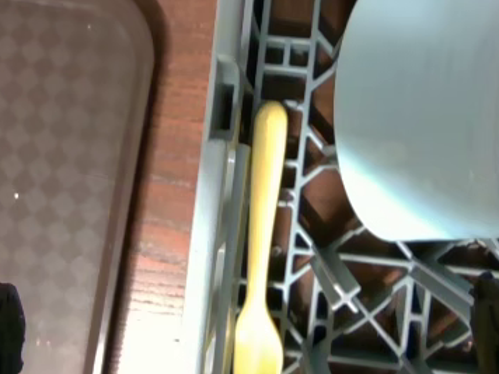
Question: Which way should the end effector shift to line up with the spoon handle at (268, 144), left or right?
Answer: Right.

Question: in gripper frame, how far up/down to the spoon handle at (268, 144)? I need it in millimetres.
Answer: 23 millimetres down.

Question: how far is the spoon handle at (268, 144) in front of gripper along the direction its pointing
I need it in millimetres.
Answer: Roughly 146 millimetres.

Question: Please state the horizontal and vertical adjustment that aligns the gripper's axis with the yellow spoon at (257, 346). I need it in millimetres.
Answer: 9 millimetres to the right, then 119 millimetres down.

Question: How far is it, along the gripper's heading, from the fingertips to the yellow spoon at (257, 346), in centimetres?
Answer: Roughly 10.3 centimetres.

